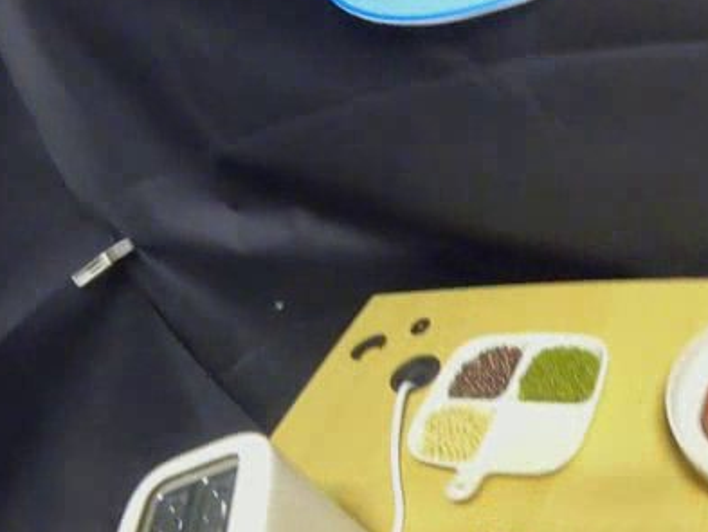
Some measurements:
> Say how far the surface at column 244, row 165 is from the surface at column 220, row 347. Reply in plain English.
I'd say 32.6 centimetres.
> I'd like the distance from the camera to the surface at column 244, row 165. Reply in plain English.
The surface at column 244, row 165 sits about 72.5 centimetres away.
> Compared with the surface at column 220, row 347, is the surface at column 454, row 321 closer to the camera? Answer yes or no.
yes
> What is the distance between the camera and the surface at column 438, row 392? Reply in plain English.
Maybe 48.6 centimetres.
